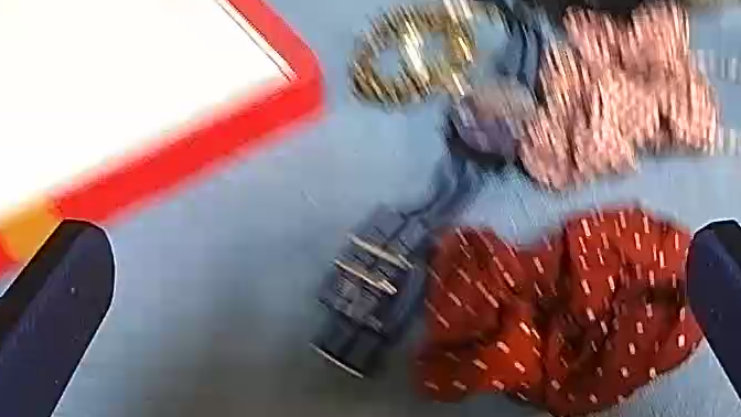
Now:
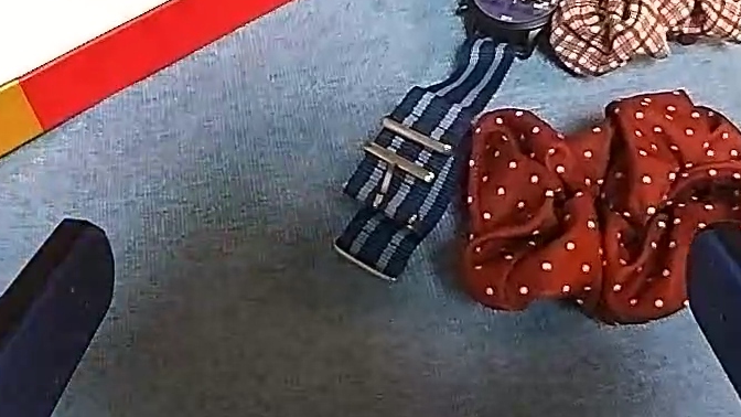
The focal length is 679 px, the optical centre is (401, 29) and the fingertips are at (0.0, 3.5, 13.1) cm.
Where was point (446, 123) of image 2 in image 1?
[407, 240]
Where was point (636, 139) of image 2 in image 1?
[581, 252]
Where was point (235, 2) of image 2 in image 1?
[241, 129]
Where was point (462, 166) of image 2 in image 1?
[427, 278]
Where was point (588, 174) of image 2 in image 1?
[539, 284]
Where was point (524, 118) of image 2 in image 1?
[481, 234]
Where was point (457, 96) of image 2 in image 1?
[423, 216]
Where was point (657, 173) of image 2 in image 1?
[599, 282]
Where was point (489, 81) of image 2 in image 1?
[463, 200]
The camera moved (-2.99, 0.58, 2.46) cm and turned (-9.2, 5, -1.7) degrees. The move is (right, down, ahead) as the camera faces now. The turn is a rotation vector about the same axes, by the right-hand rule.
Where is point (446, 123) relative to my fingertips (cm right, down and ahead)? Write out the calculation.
Same point in image 1: (407, 240)
Lens distortion: small
Without the rotation = (407, 240) rotated by (9.2, -5, 1.7) degrees = (344, 125)
Parallax in x = 344 − 446 = -102 px
Pixels from centre = 344 − 401 = -57 px
Depth = (focal length × move right − pixels from centre × move ahead) / parallax = (679 × (-2.99) − (-57) × 2.46) / (-102) = (-2030.21 − (-140.22)) / (-102) = -1889.99 / (-102) = 18.5 cm
Right of the camera = (x − centre x) × depth / focal length = (446 − 401) × 18.5 / 679 = 1.2 cm
Down from the camera = (y − centre y) × depth / focal length = (123 − 29) × 18.5 / 679 = 2.6 cm
From the fingertips = (right, down, depth) − fingertips = (1.2, 2.6, 18.5) − (0.0, 3.5, 13.1) = (1.2, -0.9, 5.4) cm
Between the fingers? no
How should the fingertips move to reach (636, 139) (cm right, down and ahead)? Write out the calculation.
Same point in image 1: (581, 252)
Lens distortion: significant, but it mostly cancels in the depth
Without the rotation = (581, 252) rotated by (9.2, -5, 1.7) degrees = (508, 137)
Parallax in x = 508 − 636 = -128 px
Pixels from centre = 508 − 401 = 107 px
Depth = (focal length × move right − pixels from centre × move ahead) / parallax = (679 × (-2.99) − 107 × 2.46) / (-128) = (-2030.21 − 263.22) / (-128) = -2293.43 / (-128) = 17.9 cm
Right of the camera ≈ 6.5 cm
Down from the camera ≈ 3.1 cm
From the fingertips = (right, down, depth) − fingertips = (6.5, 3.1, 17.9) − (0.0, 3.5, 13.1) = (6.5, -0.4, 4.8) cm
Between the fingers? no
